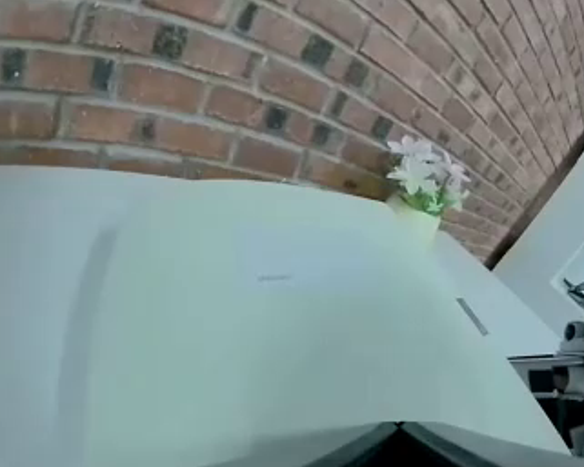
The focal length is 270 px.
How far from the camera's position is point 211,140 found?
0.426m

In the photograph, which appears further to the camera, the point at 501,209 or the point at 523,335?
the point at 501,209

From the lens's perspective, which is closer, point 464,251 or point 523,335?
point 523,335

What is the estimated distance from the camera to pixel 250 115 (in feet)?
1.386

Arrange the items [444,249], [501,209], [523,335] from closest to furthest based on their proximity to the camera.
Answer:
[523,335]
[444,249]
[501,209]

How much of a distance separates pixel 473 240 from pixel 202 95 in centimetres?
98.6

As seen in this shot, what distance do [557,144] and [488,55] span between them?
2.090 feet

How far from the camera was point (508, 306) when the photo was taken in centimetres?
44.1

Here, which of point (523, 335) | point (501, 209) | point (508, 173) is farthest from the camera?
point (501, 209)

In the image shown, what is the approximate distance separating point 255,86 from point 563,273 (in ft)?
4.061

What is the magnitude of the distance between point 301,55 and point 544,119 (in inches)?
31.68

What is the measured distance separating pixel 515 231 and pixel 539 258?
0.187 meters

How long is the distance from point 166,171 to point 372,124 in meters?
0.347

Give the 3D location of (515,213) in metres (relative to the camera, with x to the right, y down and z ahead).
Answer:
(0.917, -0.127, 0.906)

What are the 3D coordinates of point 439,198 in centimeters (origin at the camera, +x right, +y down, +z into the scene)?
(26.9, -7.5, 46.9)

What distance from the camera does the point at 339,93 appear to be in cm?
44.2

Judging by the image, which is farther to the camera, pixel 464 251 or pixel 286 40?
pixel 464 251

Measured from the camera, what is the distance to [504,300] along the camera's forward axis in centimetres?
45.7

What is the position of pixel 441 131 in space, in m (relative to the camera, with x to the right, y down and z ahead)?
(0.311, -0.243, 0.546)

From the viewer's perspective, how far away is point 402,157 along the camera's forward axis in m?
0.430

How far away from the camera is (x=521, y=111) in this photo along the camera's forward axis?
1.878ft

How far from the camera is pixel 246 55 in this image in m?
0.372

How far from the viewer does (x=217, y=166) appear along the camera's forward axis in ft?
1.477
